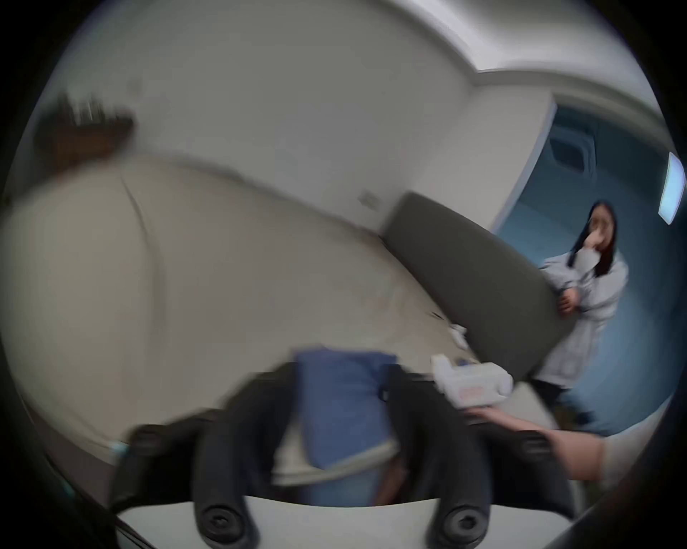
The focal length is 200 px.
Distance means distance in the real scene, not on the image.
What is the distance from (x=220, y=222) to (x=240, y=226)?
0.219 ft

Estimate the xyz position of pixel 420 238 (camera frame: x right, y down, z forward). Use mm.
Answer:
(487, -234, 1230)

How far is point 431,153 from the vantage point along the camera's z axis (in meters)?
1.404

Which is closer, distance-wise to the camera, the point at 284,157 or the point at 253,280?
the point at 253,280

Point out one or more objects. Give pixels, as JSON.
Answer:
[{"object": "person", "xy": [591, 298]}, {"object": "shirt", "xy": [341, 405]}]

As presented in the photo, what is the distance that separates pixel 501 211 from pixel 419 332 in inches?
35.63

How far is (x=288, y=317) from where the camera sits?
1.326ft

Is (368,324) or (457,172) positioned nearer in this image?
(368,324)

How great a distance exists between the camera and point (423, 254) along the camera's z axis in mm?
1175

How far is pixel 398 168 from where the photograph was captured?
1.444 meters

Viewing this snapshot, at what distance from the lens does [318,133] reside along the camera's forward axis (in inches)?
45.62

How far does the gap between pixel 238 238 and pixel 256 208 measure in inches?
10.91

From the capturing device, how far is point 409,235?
131.8 cm

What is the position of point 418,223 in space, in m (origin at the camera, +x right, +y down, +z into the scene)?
(0.499, -0.348, 1.279)

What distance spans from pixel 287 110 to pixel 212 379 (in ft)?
4.782

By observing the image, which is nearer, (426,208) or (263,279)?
(263,279)

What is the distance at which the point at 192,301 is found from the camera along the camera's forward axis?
0.281 metres

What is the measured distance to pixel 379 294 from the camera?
0.755m
